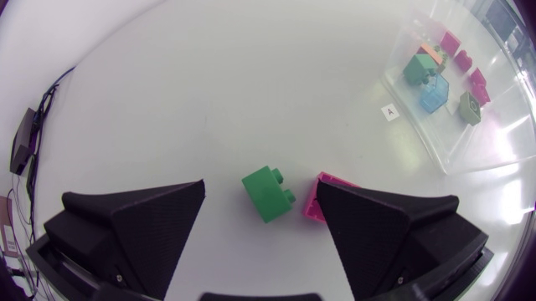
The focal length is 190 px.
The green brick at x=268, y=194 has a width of 2.0 cm.
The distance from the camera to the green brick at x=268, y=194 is 11.6 cm.
